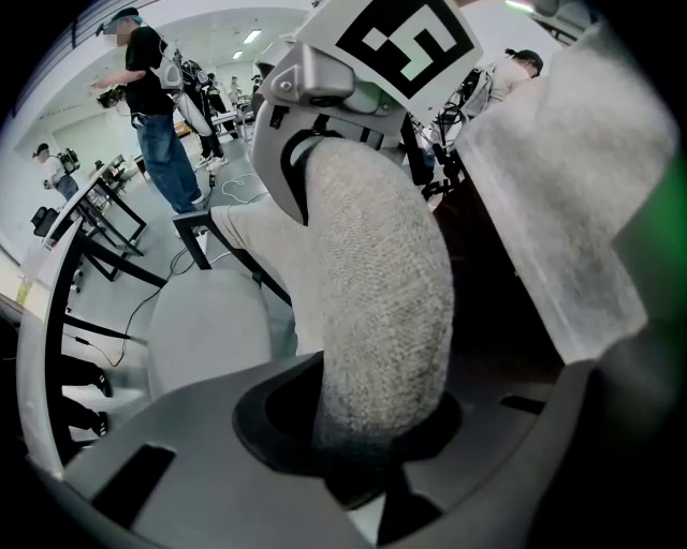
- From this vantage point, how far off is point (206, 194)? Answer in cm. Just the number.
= 128.3
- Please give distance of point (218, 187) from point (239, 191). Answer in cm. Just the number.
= 34.8
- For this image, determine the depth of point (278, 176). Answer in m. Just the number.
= 0.111
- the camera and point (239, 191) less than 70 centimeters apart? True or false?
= False.
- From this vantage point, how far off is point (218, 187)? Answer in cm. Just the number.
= 135.3
